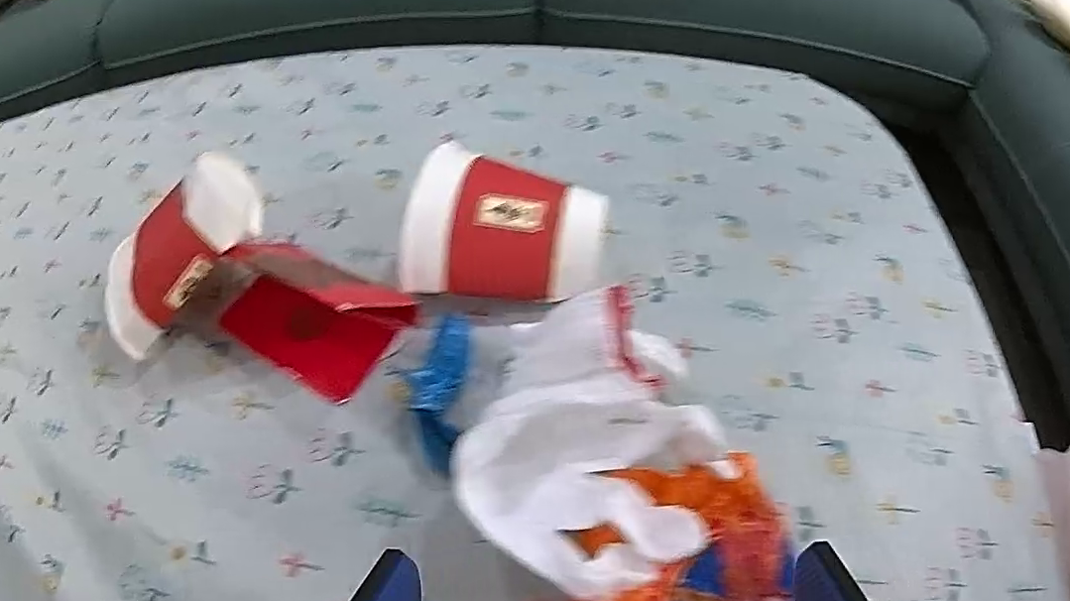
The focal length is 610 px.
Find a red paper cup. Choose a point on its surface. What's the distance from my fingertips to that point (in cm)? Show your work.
Where the fingertips would meet: pixel (602, 548), depth: about 13.1 cm
Red paper cup: pixel (488, 228), depth: about 25.6 cm
Ahead = object depth - fingertip depth = 25.6 - 13.1 = 12.5 cm
Right of the fingertips: about -5.0 cm
Down from the fingertips: about -10.4 cm
Distance = sqrt(ahead^2 + right^2 + down^2) = sqrt(12.5^2 + (-5.0)^2 + (-10.4)^2) = 17.0 cm
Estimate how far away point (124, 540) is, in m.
0.198
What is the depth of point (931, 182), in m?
1.066
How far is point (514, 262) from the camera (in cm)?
26.2
